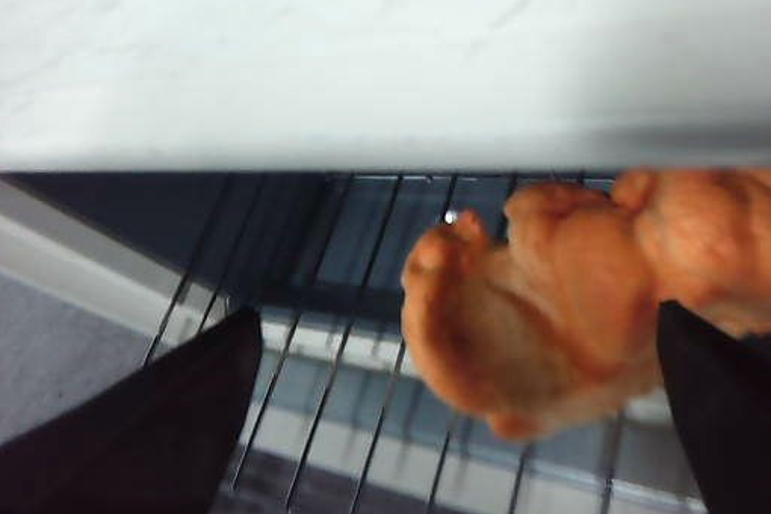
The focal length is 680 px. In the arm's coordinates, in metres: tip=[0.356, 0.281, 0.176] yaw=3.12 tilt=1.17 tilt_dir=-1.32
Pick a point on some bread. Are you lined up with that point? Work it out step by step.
Bread: pixel (528, 330)
Spot straight below the gripper: (463, 326)
Gap right in the picture ≈ 0.000 m
Gap up in the picture ≈ 0.012 m
Picture right, in the arm's axes = (cos(yaw), sin(yaw)) = (cos(3.12), sin(3.12)) = (-1.000, 0.022)
Picture up, in the arm's axes = (-sin(yaw), cos(yaw)) = (-0.022, -1.000)
Move = gap right * picture right + gap up * picture up = 0.000 * (-1.000, 0.022) + 0.012 * (-0.022, -1.000) = (0.000, -0.012) m
New position = tip + move = (0.356, 0.281) + (0.000, -0.012) = (0.356, 0.269) m
Distance to move = sqrt(0.000^2 + (-0.012)^2) = 0.012 m
Lined up (within 0.02 m)? 0.012 < 0.02, so yes
